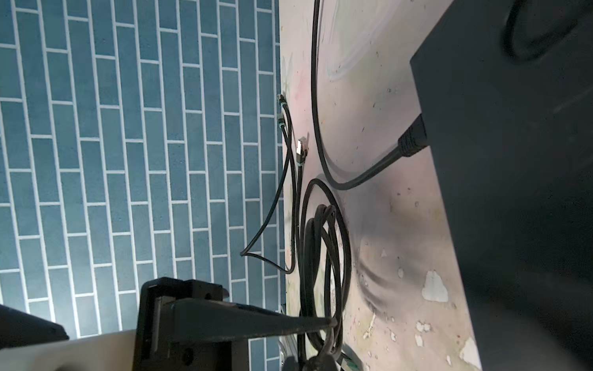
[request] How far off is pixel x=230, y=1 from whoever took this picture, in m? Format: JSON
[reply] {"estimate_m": 0.641}
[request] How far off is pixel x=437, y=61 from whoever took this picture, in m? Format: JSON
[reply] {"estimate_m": 0.113}
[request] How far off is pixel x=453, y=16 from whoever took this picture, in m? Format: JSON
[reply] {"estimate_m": 0.107}
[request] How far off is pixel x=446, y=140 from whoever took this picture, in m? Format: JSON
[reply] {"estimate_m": 0.108}
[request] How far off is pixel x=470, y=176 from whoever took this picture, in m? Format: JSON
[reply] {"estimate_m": 0.096}
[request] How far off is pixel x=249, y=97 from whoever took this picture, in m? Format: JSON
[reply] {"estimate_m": 0.652}
